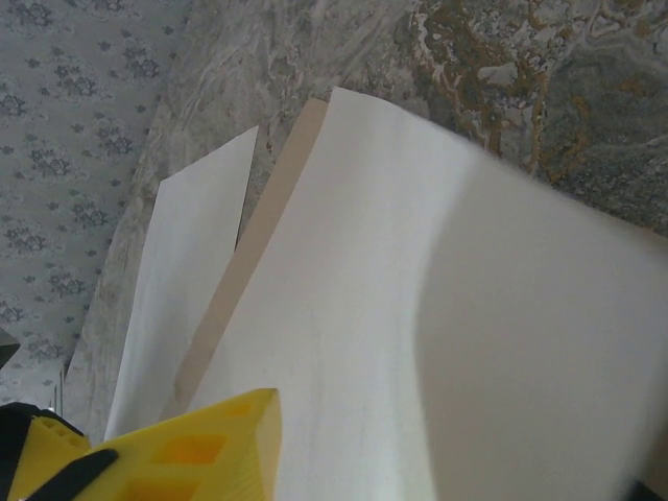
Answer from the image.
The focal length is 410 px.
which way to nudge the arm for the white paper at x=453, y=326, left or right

right

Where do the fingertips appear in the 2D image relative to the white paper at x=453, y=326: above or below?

below

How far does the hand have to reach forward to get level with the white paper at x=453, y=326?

1.5 inches

